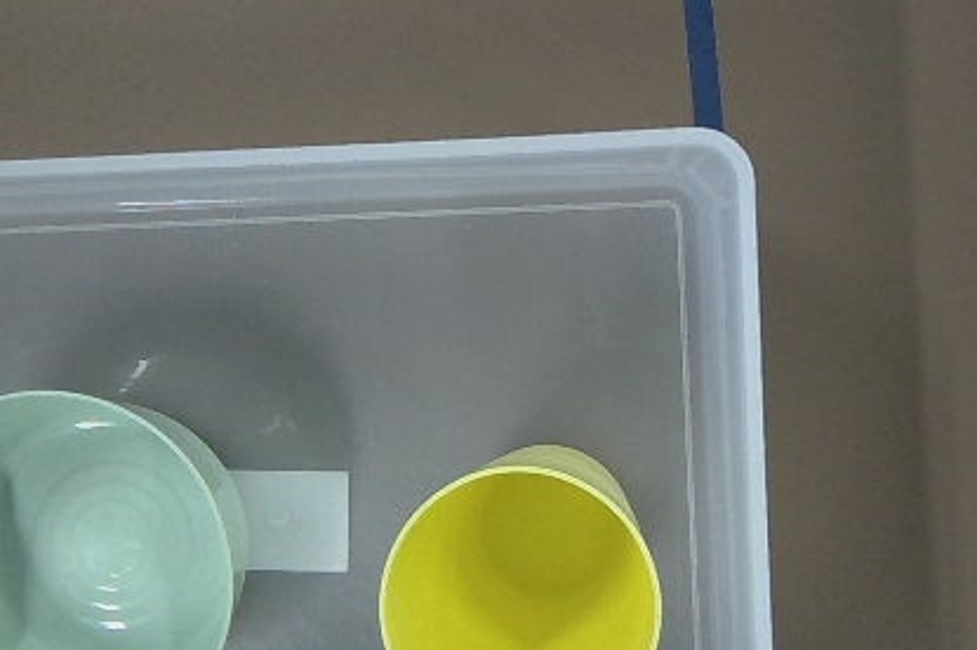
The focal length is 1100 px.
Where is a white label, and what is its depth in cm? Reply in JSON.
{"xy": [290, 519], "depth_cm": 38.2}
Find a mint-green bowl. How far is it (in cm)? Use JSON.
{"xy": [50, 578], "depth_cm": 37.6}
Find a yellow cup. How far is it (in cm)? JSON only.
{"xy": [519, 606], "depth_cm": 36.2}
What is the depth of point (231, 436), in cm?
38.4
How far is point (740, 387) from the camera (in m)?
0.305
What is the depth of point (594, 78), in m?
0.384
